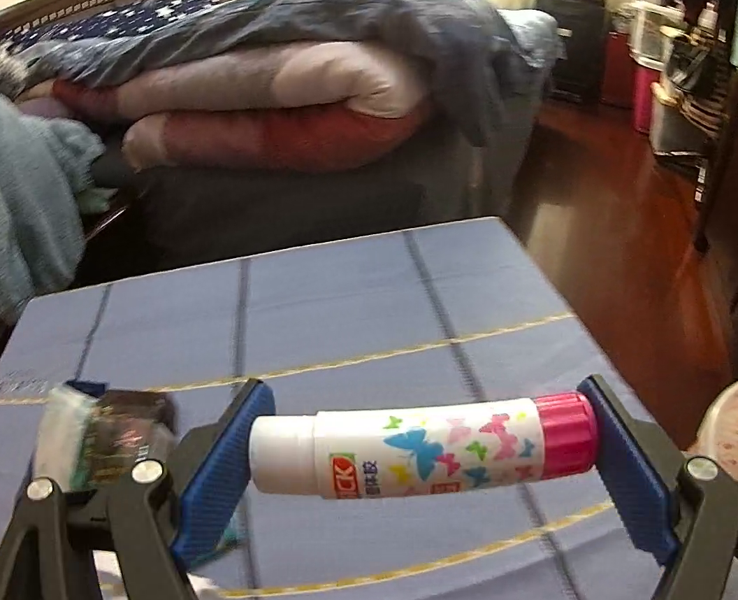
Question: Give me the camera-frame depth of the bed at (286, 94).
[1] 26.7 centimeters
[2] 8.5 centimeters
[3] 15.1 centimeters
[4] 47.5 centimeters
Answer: 4

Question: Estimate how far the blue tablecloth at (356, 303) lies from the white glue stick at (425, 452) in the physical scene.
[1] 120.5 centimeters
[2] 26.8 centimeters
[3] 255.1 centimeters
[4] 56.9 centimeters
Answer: 2

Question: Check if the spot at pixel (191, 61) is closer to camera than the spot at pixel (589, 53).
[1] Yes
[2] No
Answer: 1

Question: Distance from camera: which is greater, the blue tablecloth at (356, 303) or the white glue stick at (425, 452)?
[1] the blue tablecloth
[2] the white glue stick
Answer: 1

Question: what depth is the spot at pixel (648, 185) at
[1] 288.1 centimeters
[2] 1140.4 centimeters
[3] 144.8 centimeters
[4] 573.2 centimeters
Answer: 3

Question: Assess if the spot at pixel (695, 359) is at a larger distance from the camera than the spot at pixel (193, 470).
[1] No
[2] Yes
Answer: 2

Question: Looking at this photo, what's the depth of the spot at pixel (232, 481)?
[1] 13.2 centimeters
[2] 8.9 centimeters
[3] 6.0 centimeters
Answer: 2

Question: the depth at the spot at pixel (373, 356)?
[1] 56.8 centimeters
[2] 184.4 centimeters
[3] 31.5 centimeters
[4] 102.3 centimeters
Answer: 3

